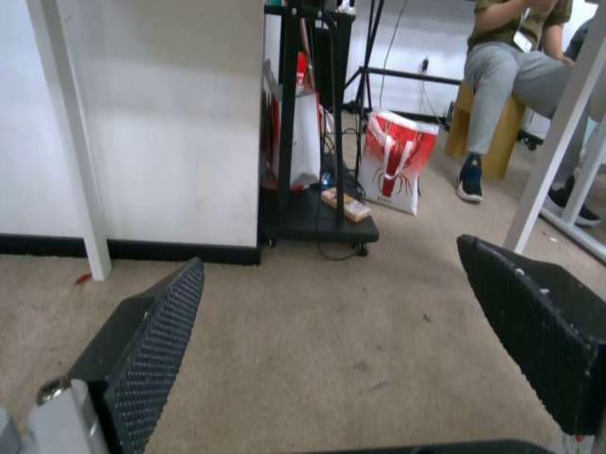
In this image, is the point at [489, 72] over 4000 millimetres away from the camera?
No
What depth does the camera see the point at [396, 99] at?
282.1 centimetres
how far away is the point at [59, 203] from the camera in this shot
83.2 centimetres
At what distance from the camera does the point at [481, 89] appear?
155.3 centimetres
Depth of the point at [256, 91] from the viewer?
78.2 centimetres
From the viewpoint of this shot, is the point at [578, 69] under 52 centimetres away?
No
